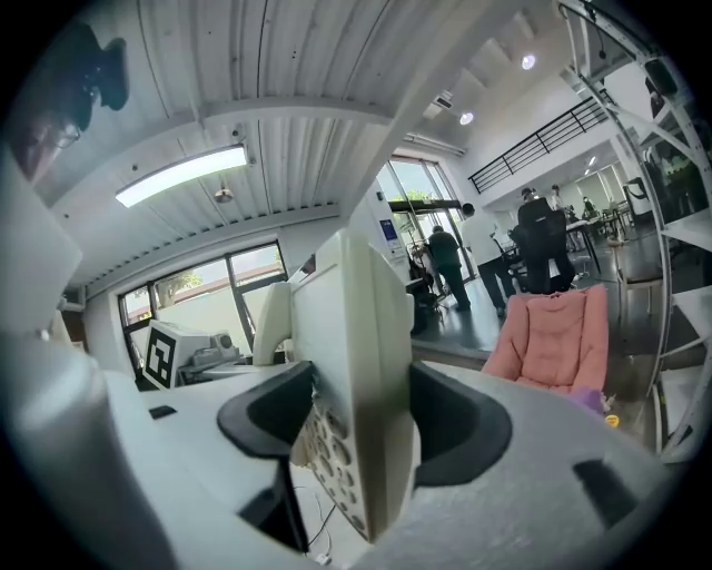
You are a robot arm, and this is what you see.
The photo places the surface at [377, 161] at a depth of 1.83 m.
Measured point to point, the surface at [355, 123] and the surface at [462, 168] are 6.68 m apart.
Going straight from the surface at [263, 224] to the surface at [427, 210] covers 4.31 m.
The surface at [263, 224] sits 2.47 m from the camera.
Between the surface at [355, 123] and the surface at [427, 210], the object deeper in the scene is the surface at [427, 210].
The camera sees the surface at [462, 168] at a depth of 5.56 m.
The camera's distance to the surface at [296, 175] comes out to 1.92 m.
